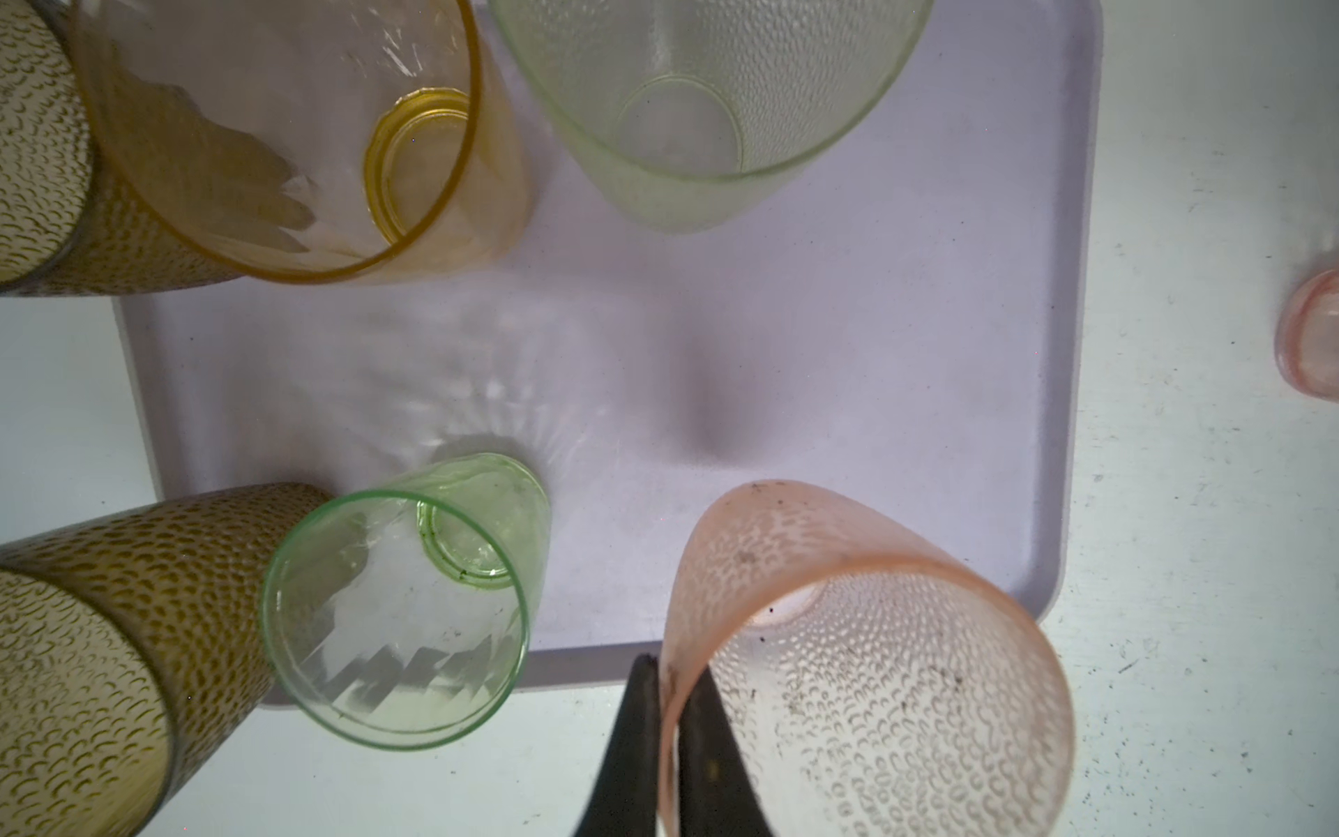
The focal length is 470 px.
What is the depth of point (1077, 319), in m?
0.199
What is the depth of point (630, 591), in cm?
21.3
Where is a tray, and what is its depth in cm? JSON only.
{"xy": [844, 341], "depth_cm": 19.8}
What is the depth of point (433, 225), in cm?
10.4
